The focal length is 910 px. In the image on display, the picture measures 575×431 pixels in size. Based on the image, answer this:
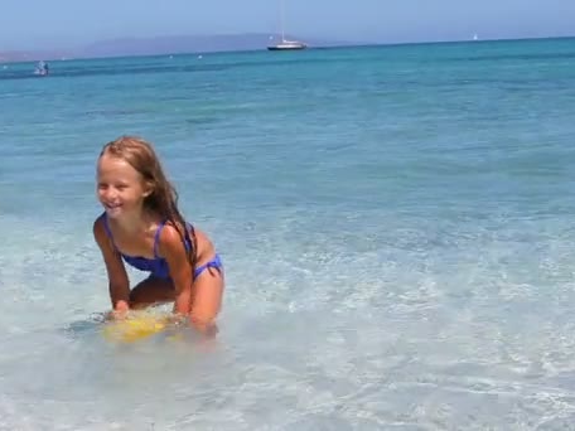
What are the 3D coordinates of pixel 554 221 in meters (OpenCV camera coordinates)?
(1.84, 0.04, 6.36)

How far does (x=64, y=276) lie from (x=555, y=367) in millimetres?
2923

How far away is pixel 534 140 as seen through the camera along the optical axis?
435 inches

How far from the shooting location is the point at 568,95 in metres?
18.5

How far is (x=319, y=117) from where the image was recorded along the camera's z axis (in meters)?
15.6

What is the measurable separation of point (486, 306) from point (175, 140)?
8.80 metres

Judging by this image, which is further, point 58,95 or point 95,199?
point 58,95

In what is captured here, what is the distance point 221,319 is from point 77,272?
4.66ft

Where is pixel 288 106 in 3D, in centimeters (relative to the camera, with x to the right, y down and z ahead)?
(1, -227, 1893)

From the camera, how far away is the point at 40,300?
4.84 meters

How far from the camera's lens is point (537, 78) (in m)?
27.3

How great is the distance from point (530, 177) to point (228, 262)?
377 centimetres

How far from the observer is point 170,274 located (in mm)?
3845

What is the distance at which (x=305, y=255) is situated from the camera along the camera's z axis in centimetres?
568

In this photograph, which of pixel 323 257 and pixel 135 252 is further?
pixel 323 257

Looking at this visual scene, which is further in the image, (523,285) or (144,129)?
(144,129)

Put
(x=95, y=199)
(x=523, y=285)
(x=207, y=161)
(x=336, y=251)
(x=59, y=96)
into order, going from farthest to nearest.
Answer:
(x=59, y=96), (x=207, y=161), (x=95, y=199), (x=336, y=251), (x=523, y=285)

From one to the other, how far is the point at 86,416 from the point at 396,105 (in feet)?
50.1

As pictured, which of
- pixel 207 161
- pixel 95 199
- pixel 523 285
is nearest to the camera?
pixel 523 285

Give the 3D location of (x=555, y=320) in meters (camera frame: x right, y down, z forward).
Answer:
(1.24, 0.49, 4.28)

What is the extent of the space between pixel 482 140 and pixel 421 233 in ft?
17.8

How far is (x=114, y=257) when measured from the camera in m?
3.93

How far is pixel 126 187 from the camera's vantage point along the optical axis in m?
3.50
